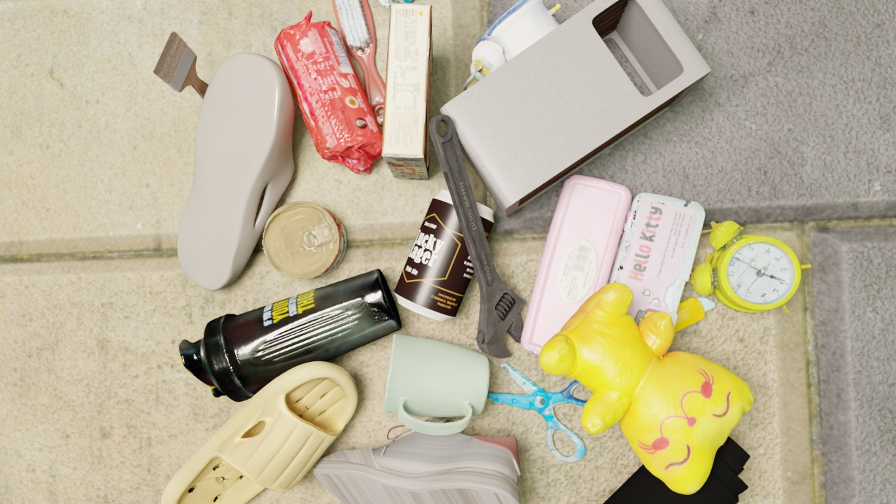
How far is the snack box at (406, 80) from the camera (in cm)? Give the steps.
Opposite edges: (410, 3), (405, 178)
True span across the view ≈ 17.9 cm
Apparent span = √((410 − 405)² + (178 − 3)²) = 175 px
Focal length ≈ 640 px
Distance = focal length × true span / apparent span = 640 × 17.9 / 175 = 65.5 cm
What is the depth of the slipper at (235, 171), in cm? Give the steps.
Opposite edges: (262, 55), (220, 288)
True span across the view ≈ 26.4 cm
Apparent span = √((262 − 220)² + (288 − 55)²) = 237 px
Distance = focal length × true span / apparent span = 640 × 26.4 / 237 = 71.3 cm
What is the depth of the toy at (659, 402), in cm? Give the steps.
Opposite edges: (550, 338), (709, 476)
True span across the view ≈ 20.1 cm
Apparent span = √((709 − 550)² + (476 − 338)²) = 211 px
Distance = focal length × true span / apparent span = 640 × 20.1 / 211 = 61.0 cm
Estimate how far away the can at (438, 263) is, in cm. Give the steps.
Opposite edges: (478, 202), (430, 318)
True span across the view ≈ 13.3 cm
Apparent span = √((478 − 430)² + (318 − 202)²) = 126 px
Distance = focal length × true span / apparent span = 640 × 13.3 / 126 = 67.6 cm
